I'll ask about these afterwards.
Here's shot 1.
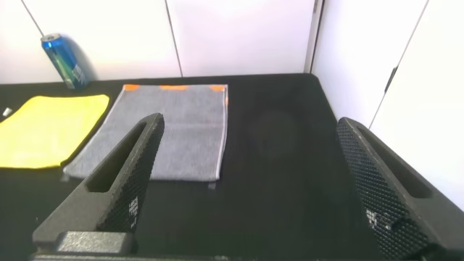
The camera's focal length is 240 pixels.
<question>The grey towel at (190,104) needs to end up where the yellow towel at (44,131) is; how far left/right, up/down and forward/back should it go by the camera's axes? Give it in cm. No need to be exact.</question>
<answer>38 cm left / 7 cm down / 4 cm back</answer>
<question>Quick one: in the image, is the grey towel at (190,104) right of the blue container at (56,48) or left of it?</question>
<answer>right</answer>
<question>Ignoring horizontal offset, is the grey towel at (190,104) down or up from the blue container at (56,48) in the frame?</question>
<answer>down</answer>
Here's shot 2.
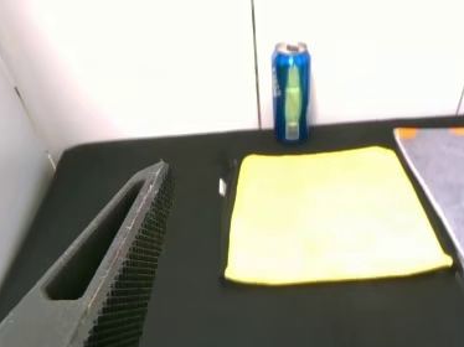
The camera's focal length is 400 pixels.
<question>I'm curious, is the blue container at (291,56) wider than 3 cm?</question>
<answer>yep</answer>
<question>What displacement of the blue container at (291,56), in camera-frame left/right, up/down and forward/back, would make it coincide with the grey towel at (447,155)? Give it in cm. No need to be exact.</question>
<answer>28 cm right / 15 cm down / 8 cm forward</answer>
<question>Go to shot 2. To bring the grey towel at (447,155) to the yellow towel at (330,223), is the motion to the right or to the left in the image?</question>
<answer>left</answer>
